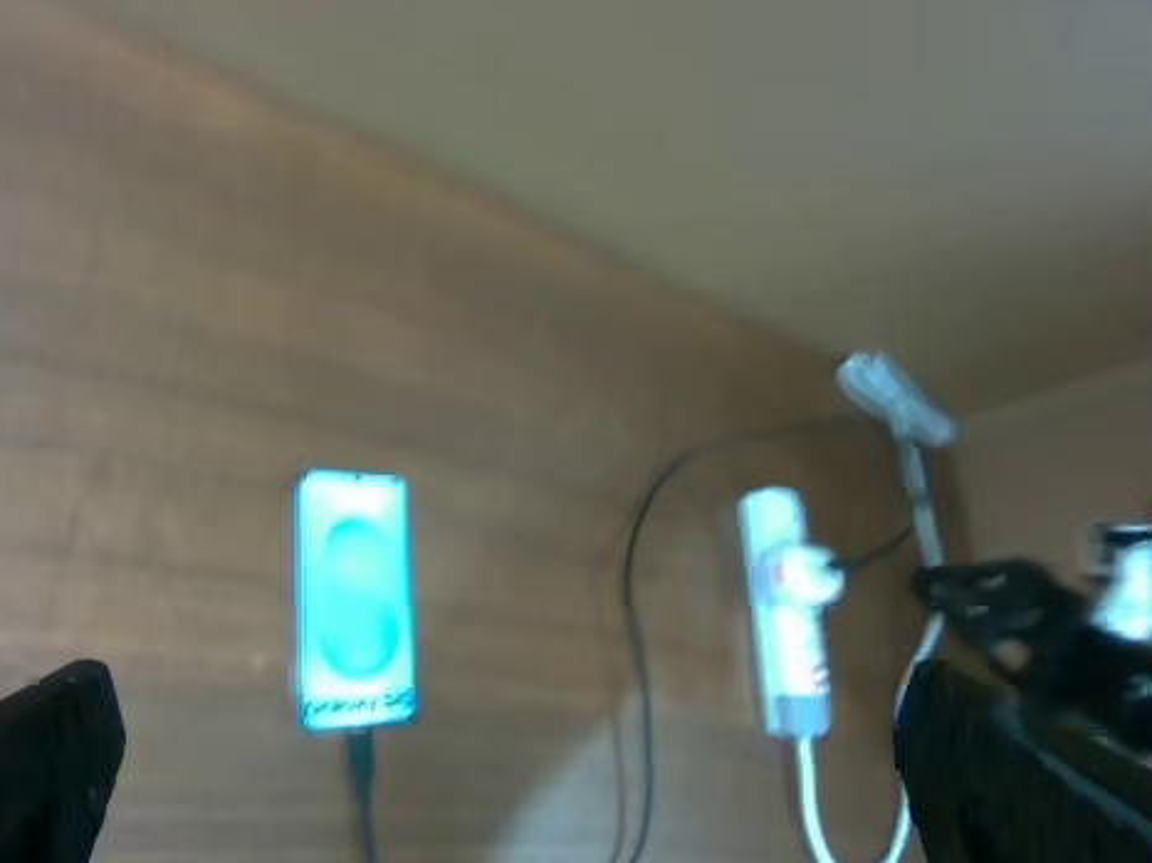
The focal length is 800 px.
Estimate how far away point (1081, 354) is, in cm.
85.4
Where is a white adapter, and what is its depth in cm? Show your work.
Location: (792, 574)
Endpoints: (784, 488), (812, 736)
Apparent size = sqrt((812 - 784)^2 + (736 - 488)^2) = 250 px
Real size ≈ 20.6 cm
Depth = focal length * real size / apparent size = 800 * 20.6 / 250 = 65.9 cm
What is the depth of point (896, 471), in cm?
89.3
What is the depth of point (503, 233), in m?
0.645
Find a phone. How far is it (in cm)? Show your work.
Location: (352, 505)
Endpoints: (353, 472), (357, 727)
Apparent size = sqrt((357 - 353)^2 + (727 - 472)^2) = 255 px
Real size ≈ 14.6 cm
Depth = focal length * real size / apparent size = 800 * 14.6 / 255 = 45.8 cm
